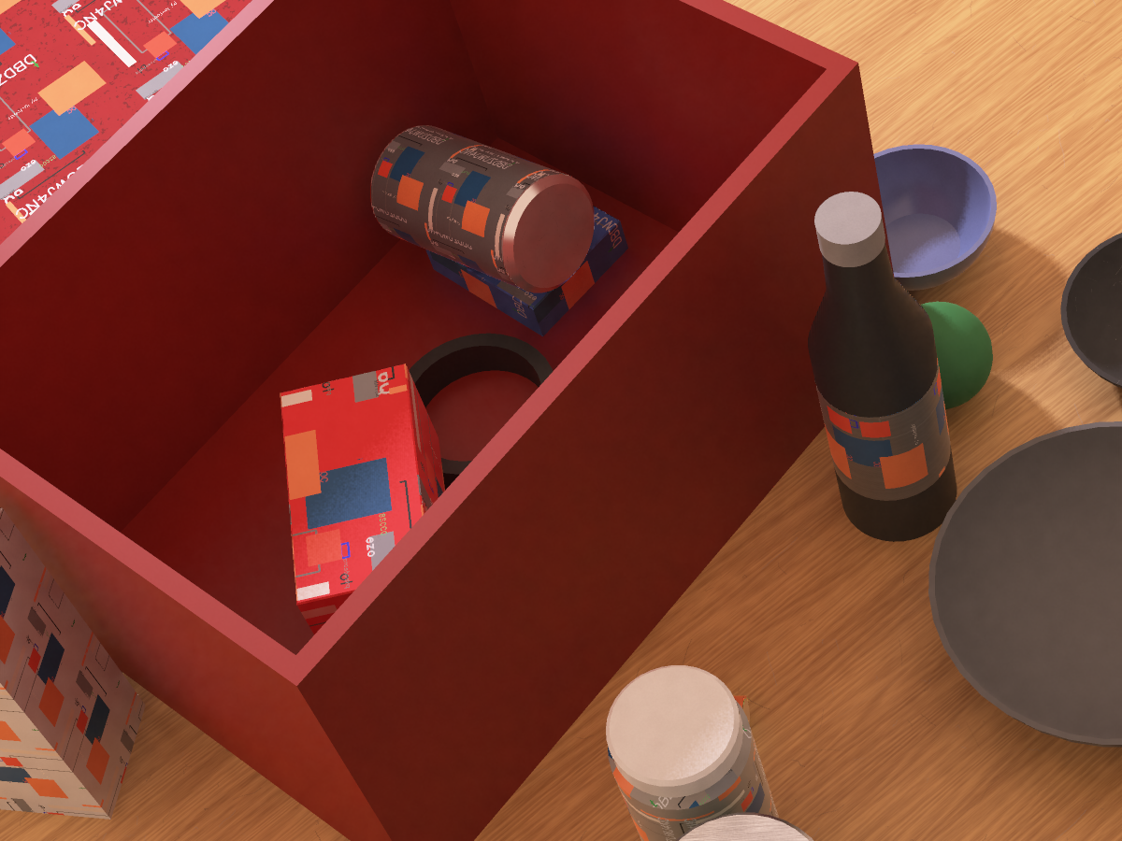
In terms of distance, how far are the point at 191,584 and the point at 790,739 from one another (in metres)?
0.32

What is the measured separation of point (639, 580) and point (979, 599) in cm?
16.9

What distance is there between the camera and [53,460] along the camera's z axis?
134.2 cm

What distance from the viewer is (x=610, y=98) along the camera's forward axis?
138.2cm

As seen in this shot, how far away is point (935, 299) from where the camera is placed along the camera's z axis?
4.560 ft

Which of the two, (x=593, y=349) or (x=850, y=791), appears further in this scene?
(x=850, y=791)

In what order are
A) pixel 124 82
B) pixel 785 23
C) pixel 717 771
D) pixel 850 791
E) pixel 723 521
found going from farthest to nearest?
pixel 124 82 > pixel 785 23 > pixel 723 521 > pixel 850 791 > pixel 717 771

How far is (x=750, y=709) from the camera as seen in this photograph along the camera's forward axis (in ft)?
4.17

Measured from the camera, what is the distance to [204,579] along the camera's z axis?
4.536 ft

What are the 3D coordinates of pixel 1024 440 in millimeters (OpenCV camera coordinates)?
(242, 10, 1327)

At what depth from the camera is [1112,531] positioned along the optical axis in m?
1.28

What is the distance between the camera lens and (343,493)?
1.28m

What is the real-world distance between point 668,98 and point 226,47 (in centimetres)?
23.1

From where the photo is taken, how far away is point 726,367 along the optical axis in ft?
4.08

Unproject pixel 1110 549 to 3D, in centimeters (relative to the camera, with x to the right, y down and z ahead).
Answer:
(27.5, 6.5, 127.6)

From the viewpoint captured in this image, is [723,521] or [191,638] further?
[723,521]

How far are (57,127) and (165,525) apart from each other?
1.22 metres
